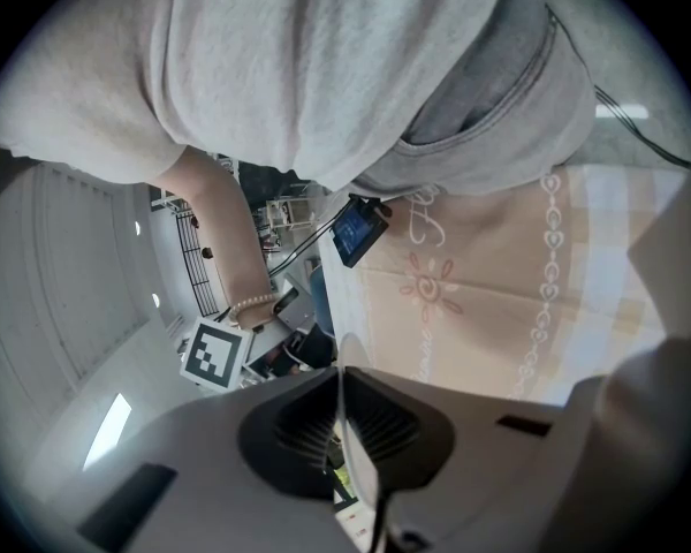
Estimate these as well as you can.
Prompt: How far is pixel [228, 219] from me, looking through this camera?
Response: 0.189 metres

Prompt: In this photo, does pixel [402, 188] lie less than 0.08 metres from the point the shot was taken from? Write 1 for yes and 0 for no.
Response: 0

